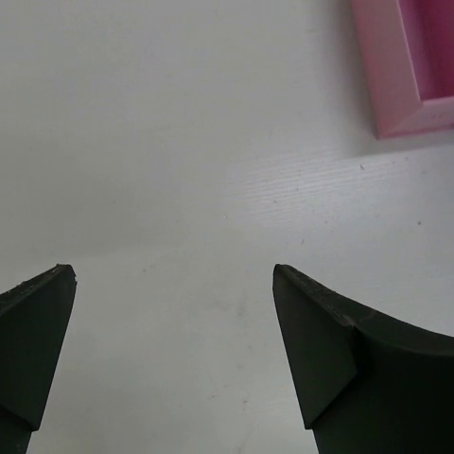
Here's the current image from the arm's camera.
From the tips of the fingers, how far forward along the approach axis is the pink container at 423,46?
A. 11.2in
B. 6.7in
A. 11.2in

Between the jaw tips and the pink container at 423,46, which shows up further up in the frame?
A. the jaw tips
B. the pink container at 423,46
B. the pink container at 423,46

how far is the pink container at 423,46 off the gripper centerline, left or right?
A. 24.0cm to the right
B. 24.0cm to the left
A. 24.0cm to the right

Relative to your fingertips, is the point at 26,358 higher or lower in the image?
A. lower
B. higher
A. lower

